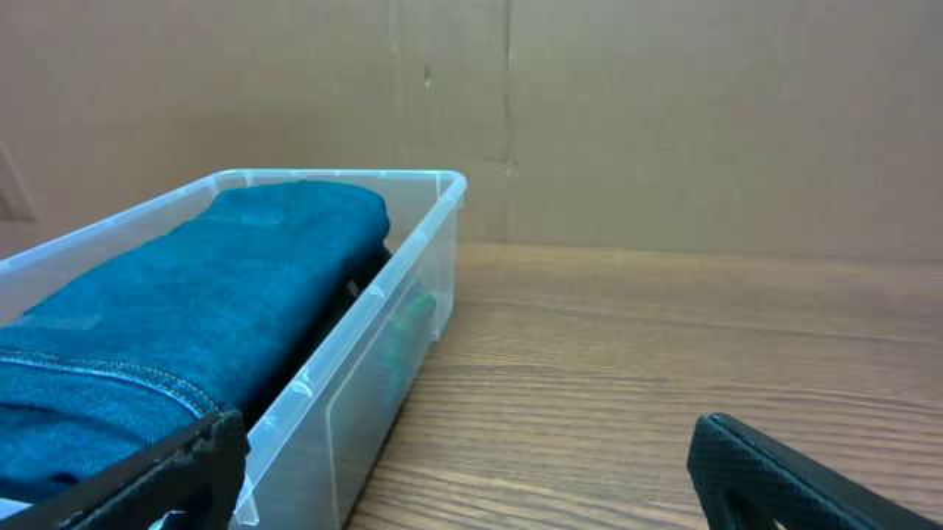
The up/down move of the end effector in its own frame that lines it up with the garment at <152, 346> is 0.07 metres down.
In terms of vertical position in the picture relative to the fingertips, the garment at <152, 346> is further up.
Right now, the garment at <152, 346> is 0.21 metres from the gripper tips.
